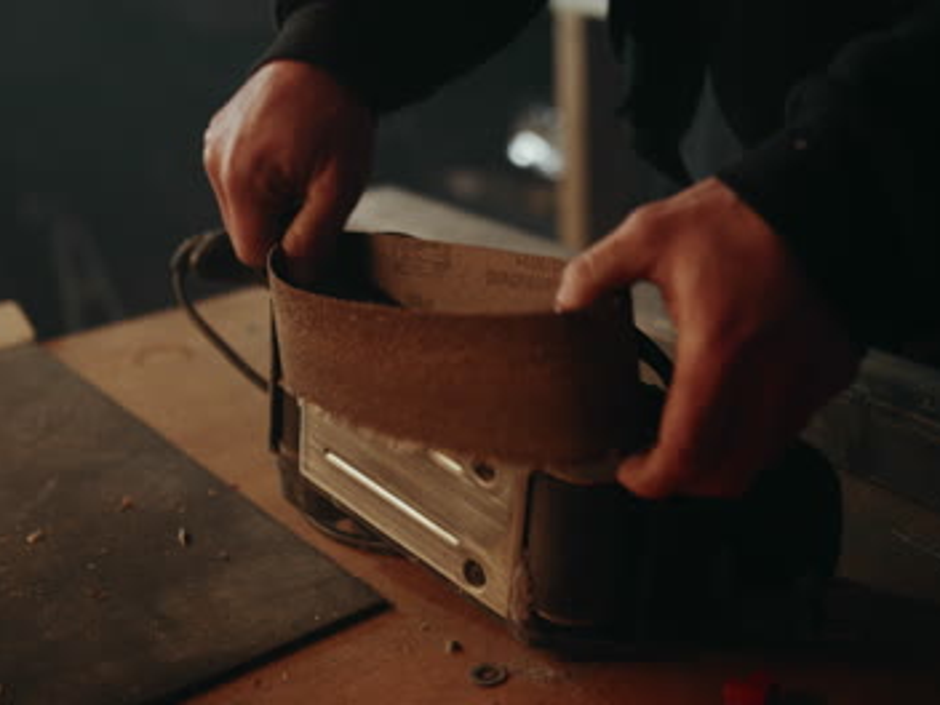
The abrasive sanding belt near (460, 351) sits 0.755 m from the camera.
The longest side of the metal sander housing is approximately 0.370 m.
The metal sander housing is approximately 0.169 m in width.
